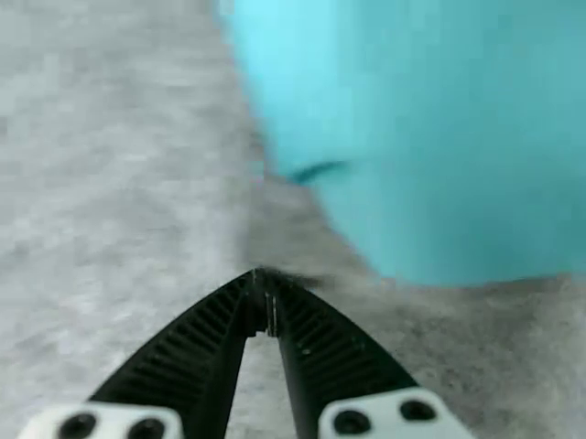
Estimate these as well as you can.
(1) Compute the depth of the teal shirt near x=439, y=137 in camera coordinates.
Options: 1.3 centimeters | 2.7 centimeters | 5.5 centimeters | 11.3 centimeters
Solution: 11.3 centimeters
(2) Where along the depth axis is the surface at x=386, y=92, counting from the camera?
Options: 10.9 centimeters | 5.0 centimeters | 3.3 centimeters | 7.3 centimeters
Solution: 10.9 centimeters
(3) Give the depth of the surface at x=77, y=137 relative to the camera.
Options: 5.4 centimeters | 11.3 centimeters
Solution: 11.3 centimeters
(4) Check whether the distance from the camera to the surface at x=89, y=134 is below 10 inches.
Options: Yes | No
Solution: Yes
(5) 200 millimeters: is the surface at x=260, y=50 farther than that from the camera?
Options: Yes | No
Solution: No
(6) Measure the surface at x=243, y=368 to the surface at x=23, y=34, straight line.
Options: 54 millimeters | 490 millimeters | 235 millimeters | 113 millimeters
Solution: 113 millimeters
